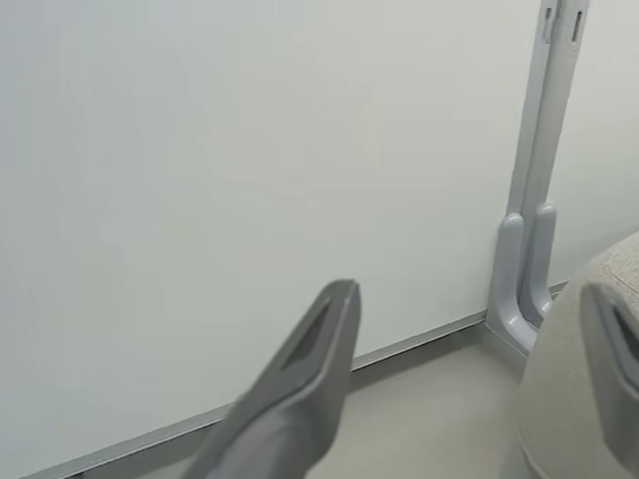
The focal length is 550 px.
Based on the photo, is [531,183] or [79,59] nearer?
[79,59]

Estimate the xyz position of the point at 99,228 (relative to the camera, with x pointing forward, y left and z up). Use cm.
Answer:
(51.4, 18.0, 0.9)

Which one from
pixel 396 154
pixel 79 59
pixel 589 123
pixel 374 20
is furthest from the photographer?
pixel 589 123

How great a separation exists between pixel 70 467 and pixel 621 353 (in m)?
0.643

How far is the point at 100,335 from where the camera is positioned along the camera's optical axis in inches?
21.90

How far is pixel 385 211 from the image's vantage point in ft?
2.082

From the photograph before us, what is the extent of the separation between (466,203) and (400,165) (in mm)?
122

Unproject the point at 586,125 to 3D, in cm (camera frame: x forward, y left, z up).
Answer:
(71.9, -37.4, 16.5)

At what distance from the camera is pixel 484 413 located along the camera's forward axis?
71.0cm

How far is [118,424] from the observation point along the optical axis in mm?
608

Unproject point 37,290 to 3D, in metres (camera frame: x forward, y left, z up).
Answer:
(0.515, 0.229, -0.043)

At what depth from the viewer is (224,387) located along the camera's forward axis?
25.41 inches

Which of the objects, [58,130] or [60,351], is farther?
[60,351]

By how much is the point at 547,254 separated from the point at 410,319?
0.242 m

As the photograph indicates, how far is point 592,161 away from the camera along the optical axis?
75.7 cm

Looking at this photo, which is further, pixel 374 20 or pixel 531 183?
pixel 531 183

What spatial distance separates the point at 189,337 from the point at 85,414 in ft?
0.394

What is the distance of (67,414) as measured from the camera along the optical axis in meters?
0.577

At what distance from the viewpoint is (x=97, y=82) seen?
46.5cm

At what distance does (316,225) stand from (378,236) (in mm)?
82

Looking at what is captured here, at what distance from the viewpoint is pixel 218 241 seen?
1.853 feet

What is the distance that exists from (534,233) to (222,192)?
17.74 inches

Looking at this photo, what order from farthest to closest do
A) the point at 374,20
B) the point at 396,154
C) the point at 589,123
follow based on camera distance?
the point at 589,123
the point at 396,154
the point at 374,20
